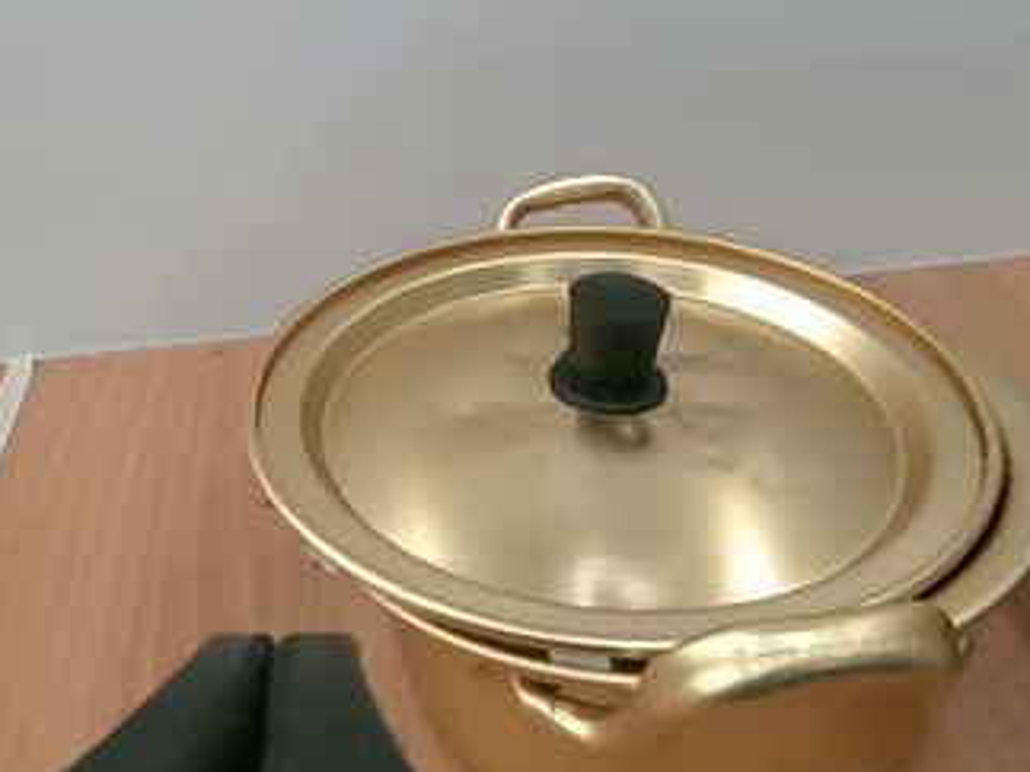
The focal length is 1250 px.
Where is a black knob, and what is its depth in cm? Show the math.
Location: (610, 342)
Opposite edges: (607, 416), (613, 272)
Apparent size = √((613 − 607)² + (416 − 272)²) = 144 px
True size ≈ 3.3 cm
Depth = focal length × true size / apparent size = 1250 × 3.3 / 144 = 28.6 cm
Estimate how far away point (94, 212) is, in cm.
47.5
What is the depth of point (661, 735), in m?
0.214
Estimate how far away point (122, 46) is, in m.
0.442
